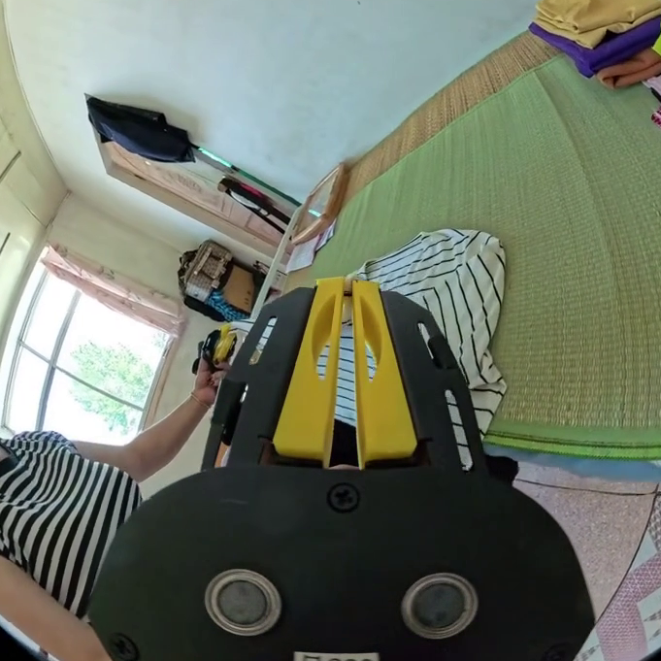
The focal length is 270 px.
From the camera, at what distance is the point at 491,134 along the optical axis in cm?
46.7

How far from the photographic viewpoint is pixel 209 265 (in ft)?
9.164

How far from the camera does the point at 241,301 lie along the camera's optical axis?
3.145 m

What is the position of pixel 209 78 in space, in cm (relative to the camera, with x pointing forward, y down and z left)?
(89.2, -120.7, 63.8)

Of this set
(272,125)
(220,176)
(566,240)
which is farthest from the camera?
(220,176)

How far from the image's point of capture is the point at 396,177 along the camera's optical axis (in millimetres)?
820

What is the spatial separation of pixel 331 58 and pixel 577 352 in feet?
4.046

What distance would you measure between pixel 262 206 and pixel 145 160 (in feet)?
4.202

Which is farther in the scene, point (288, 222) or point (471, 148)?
point (288, 222)

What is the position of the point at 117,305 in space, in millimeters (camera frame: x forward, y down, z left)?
(3002, -223, 2833)

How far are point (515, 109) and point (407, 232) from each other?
432 millimetres

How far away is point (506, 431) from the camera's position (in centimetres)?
29.2

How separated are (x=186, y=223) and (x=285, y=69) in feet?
7.531

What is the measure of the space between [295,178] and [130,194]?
2.211 meters

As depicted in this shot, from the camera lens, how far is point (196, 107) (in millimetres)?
1089

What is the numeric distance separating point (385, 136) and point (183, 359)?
3.598 metres

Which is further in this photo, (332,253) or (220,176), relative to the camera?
(220,176)

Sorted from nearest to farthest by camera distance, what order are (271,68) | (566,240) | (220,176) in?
(566,240) < (271,68) < (220,176)

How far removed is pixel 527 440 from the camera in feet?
0.868

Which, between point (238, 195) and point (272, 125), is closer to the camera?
point (272, 125)

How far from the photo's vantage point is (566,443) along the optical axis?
0.221m

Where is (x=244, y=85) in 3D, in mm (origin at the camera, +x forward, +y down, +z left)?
(924, -1140, 443)

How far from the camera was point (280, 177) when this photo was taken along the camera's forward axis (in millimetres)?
1549
